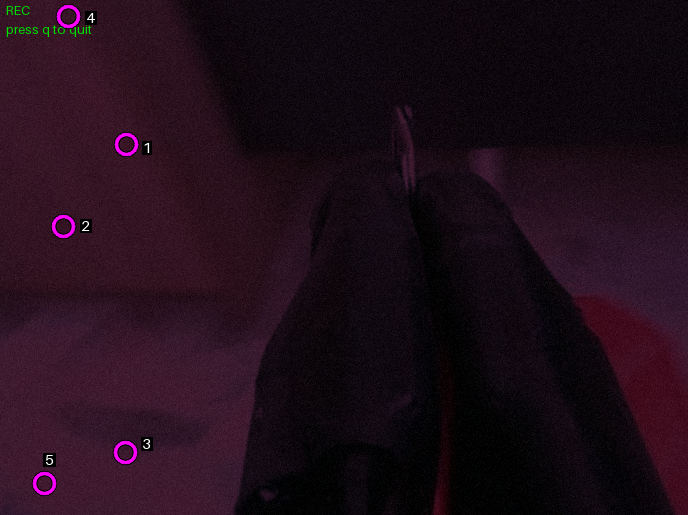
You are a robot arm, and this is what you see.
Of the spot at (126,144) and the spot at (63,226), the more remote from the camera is the spot at (63,226).
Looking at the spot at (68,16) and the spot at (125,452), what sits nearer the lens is the spot at (68,16).
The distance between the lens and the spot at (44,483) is 895 millimeters.
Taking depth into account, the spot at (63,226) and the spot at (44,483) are 344 millimeters apart.
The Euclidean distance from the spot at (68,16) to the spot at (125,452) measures 573 millimeters.
